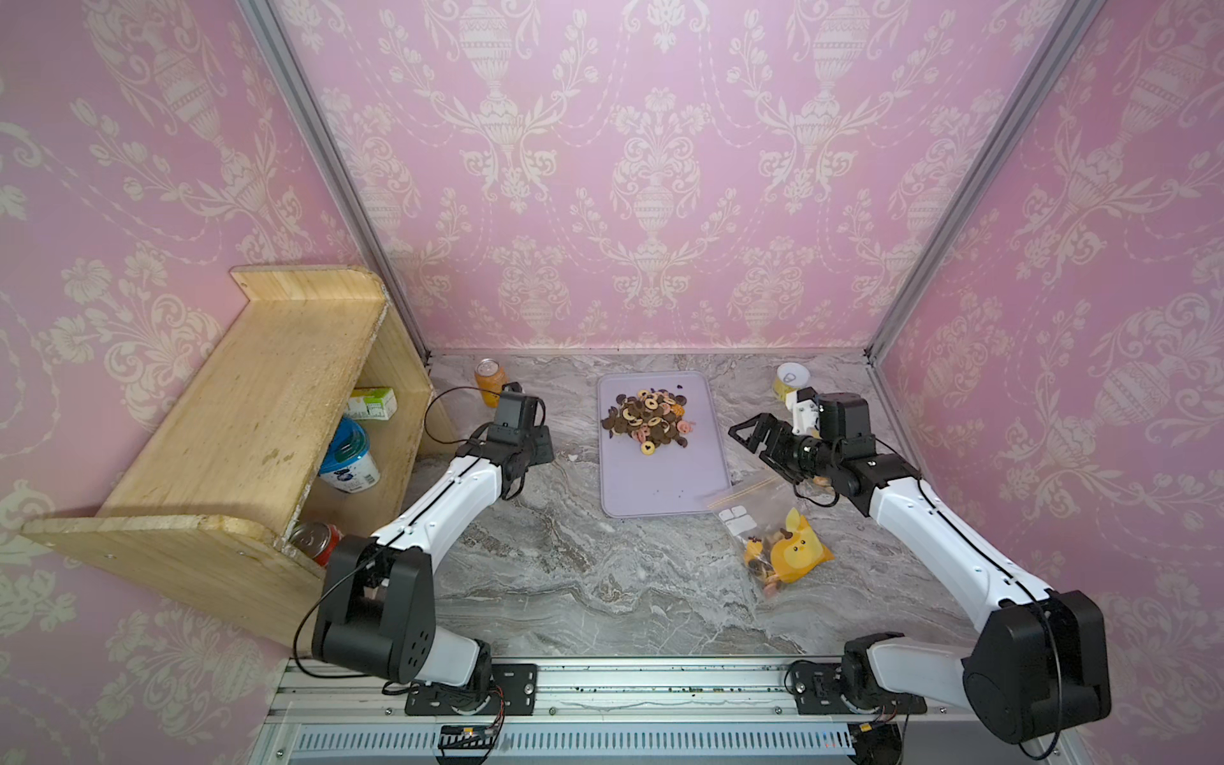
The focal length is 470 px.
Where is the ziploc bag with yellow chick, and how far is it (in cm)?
(778, 558), 83.9 cm
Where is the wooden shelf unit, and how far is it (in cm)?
(313, 405), 58.3 cm
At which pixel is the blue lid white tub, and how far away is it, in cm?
(347, 467), 68.6 cm
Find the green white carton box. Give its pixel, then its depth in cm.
(376, 404), 79.5 cm
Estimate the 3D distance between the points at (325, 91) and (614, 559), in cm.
96.1
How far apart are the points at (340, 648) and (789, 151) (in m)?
0.993
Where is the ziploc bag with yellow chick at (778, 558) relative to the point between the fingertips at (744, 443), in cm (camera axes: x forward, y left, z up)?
-0.2, -5.9, -20.3
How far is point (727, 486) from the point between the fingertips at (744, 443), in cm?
16.5
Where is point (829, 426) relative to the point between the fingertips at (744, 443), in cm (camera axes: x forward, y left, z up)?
-17.4, -7.5, 4.1
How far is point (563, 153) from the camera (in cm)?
87.5
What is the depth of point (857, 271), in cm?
107.7
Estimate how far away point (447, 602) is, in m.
0.848
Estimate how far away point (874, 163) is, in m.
0.888
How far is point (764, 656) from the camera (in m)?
0.788
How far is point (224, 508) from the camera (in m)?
0.495
